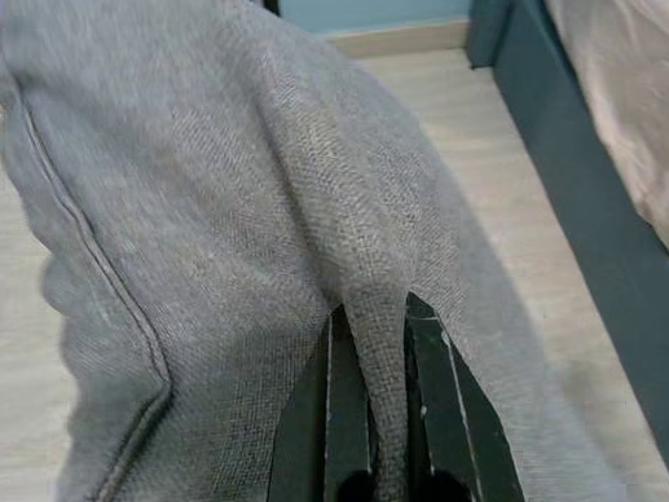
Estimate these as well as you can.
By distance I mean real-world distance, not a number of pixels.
Compute the norm of the vector from pixel (278, 73) to pixel (159, 54). Roughly is fine. Answer: 4cm
Where in the image do you see the grey cloth, and how far from the camera (in cm)? Answer: (232, 205), 12cm
For this image, is pixel (120, 17) less than 30cm away from the camera? (Y/N) Answer: Y
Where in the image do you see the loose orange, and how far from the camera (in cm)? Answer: Not found
